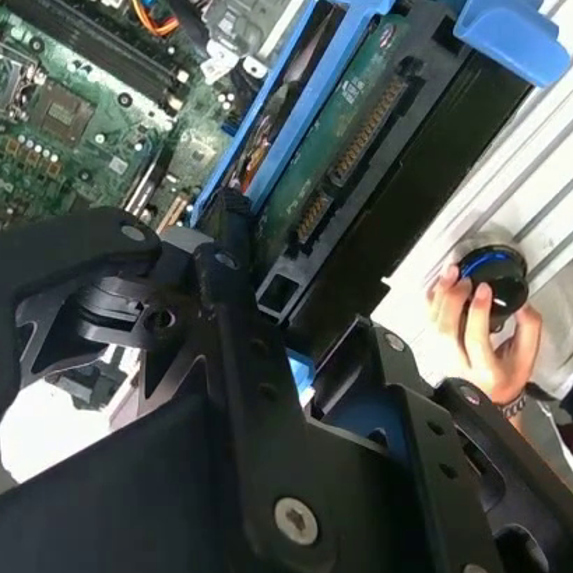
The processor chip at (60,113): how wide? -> 4.1 centimetres
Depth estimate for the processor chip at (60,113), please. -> 44.0 centimetres
